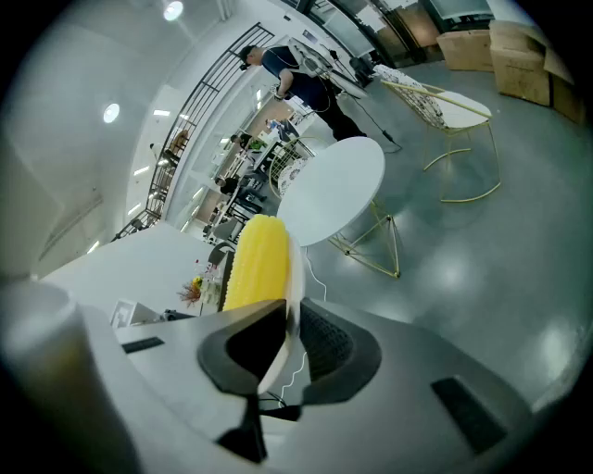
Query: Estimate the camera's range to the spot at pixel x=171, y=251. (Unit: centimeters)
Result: about 258.7 centimetres
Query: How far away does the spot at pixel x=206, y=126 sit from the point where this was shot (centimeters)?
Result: about 331.1 centimetres
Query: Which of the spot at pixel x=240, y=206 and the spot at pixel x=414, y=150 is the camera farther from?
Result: the spot at pixel x=240, y=206
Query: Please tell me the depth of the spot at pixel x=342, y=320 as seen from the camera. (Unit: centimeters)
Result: about 7.1 centimetres
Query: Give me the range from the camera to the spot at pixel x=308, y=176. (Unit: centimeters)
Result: about 62.8 centimetres
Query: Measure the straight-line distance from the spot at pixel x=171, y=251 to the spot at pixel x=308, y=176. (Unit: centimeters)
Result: about 355.5 centimetres
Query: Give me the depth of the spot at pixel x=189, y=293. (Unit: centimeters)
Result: about 101.2 centimetres
